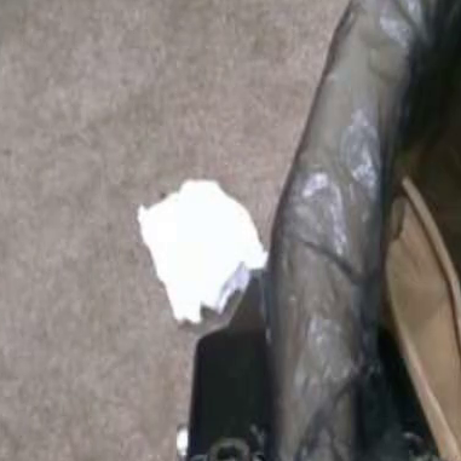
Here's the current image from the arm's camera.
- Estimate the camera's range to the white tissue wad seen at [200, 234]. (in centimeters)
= 51.9
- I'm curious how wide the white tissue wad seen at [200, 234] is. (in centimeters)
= 9.1
